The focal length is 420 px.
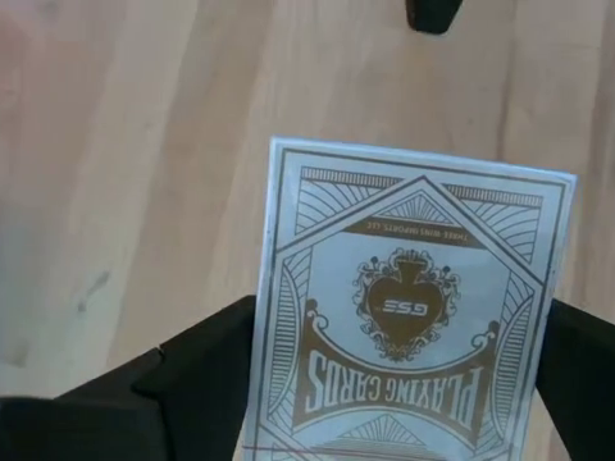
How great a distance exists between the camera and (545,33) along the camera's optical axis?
0.217m

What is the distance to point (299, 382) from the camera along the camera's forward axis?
9.1cm

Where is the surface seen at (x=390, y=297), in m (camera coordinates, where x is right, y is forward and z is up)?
(0.018, 0.088, -0.014)

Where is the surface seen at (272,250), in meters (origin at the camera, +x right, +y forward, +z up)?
(-0.007, 0.089, -0.004)

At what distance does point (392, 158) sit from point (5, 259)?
26.1 centimetres

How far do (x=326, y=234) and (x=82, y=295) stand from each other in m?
0.207

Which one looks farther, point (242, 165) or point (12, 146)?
point (12, 146)

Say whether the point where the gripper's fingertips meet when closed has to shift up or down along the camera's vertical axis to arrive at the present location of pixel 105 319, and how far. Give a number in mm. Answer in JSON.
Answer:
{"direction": "down", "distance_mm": 29}

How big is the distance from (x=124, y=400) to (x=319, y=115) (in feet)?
0.654

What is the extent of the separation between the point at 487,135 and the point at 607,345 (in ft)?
0.555

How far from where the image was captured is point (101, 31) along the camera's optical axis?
0.894 ft

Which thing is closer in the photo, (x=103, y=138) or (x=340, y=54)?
(x=340, y=54)

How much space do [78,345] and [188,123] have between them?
138mm

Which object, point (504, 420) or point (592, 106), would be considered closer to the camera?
point (504, 420)

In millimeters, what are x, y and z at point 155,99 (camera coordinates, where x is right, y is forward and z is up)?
(-90, 257, 78)

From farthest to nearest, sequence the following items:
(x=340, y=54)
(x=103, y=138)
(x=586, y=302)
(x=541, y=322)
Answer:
1. (x=103, y=138)
2. (x=340, y=54)
3. (x=586, y=302)
4. (x=541, y=322)

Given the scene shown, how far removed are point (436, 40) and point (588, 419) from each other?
21.3 centimetres

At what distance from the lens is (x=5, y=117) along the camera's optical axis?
274mm

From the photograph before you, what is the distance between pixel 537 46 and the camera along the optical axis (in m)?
0.217

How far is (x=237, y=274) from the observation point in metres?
0.229

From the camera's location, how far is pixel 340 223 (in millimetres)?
86

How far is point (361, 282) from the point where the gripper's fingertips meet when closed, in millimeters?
24

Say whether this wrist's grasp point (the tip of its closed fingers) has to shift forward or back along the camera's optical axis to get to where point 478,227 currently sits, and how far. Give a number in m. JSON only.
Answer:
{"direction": "back", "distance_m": 0.024}

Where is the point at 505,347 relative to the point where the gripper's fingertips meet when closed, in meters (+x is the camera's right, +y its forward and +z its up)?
(0.023, -0.021, -0.006)

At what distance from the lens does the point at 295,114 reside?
238 mm

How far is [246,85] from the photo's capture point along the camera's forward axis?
9.72 inches

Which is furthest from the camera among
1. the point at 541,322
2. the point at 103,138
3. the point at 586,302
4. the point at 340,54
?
the point at 103,138
